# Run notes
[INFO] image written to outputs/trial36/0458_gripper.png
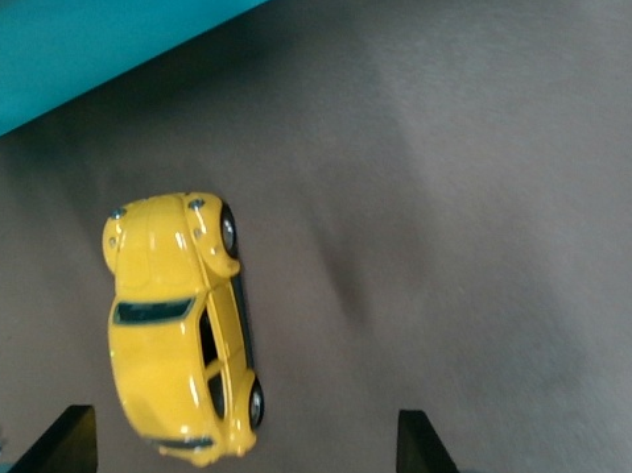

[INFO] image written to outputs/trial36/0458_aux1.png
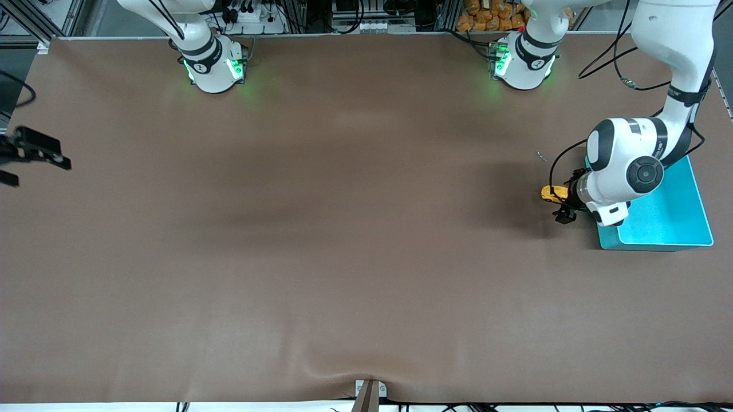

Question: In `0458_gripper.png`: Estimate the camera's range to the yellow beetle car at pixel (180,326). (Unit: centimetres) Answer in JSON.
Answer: {"value_cm": 14.8}

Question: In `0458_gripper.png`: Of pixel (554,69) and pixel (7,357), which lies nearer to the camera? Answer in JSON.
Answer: {"value": "pixel (554,69)"}

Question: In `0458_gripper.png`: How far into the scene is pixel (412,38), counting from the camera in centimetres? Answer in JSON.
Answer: {"value_cm": 16.3}

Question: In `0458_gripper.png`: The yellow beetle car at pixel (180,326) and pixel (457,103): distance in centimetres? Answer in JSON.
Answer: {"value_cm": 10.9}

